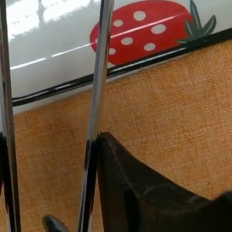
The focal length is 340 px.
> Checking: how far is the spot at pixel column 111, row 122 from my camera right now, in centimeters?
about 22.5 cm
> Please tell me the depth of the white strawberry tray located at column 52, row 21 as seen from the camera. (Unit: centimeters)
about 21.8 cm
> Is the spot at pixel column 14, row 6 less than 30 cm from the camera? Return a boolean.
true
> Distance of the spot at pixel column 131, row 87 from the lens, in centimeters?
about 22.2 cm
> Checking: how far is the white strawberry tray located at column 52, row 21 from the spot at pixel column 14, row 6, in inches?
about 1.1 in
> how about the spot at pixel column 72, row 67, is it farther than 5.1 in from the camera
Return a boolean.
true
